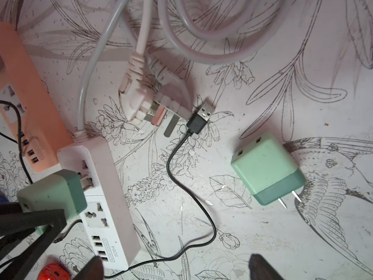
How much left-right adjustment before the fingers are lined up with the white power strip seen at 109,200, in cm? 8.0 cm left
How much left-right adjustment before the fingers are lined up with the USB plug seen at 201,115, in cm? 2.2 cm right
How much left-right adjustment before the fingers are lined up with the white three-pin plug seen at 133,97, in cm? 3.8 cm left
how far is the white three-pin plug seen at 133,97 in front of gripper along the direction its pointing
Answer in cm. 11.3 cm
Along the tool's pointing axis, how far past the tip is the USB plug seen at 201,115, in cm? 12.0 cm
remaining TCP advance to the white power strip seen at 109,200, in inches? 4.9 in
